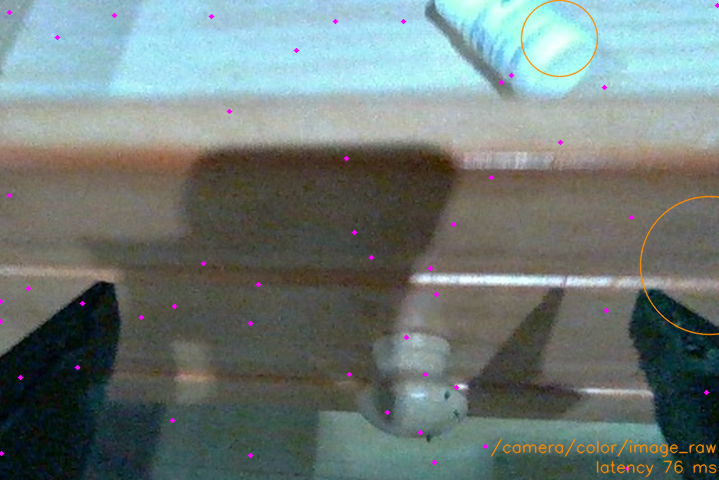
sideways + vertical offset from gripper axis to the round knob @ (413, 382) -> Right: 1.4 cm / down: 4.5 cm
